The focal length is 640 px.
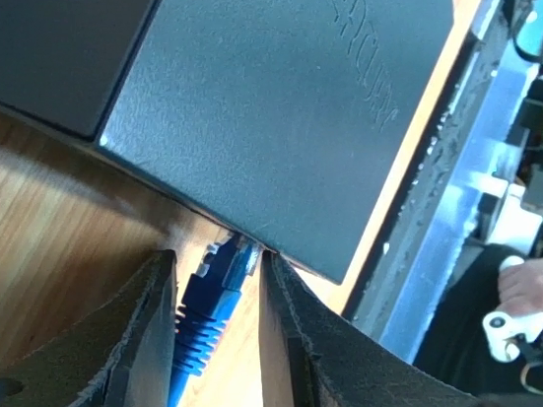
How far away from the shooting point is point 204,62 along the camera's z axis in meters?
0.087

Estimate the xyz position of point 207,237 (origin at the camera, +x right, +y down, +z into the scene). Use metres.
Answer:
(-0.017, 0.009, 0.169)

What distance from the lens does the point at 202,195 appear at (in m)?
0.100

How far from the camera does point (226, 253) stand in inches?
5.96

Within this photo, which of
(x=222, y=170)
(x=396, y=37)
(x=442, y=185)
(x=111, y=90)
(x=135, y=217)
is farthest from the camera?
(x=442, y=185)

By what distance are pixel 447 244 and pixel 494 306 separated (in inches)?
11.99

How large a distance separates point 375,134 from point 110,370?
11.6 centimetres

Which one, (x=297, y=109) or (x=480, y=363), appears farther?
(x=480, y=363)

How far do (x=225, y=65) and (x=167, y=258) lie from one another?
5.8 centimetres

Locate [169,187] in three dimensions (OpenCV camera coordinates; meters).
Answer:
(-0.015, -0.002, 0.092)

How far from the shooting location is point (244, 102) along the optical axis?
10.2cm

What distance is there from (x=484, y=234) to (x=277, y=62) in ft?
3.109

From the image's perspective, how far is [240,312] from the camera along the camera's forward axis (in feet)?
0.704

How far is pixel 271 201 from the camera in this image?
127mm

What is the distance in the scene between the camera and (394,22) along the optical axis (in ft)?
0.524

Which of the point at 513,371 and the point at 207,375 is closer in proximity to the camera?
the point at 207,375

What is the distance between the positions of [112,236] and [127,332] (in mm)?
37

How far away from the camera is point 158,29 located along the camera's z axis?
7.5 centimetres

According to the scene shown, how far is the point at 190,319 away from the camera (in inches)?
5.87

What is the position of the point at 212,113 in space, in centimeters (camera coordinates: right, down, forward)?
(-0.9, -1.3, 9.4)

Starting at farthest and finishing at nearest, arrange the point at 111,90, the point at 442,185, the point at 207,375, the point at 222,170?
the point at 442,185 → the point at 207,375 → the point at 222,170 → the point at 111,90

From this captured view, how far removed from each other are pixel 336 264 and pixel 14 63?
126mm

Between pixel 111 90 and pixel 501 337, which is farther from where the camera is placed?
pixel 501 337
